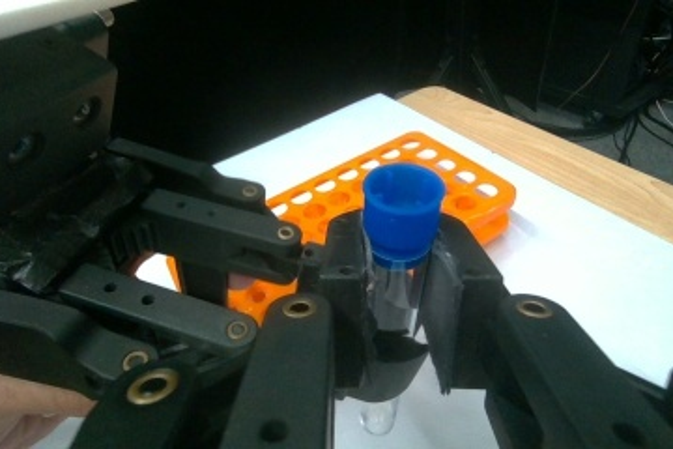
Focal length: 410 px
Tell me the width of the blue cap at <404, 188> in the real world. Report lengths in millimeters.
13 mm

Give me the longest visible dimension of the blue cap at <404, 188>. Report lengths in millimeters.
18 mm

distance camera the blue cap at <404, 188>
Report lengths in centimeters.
7.2 cm

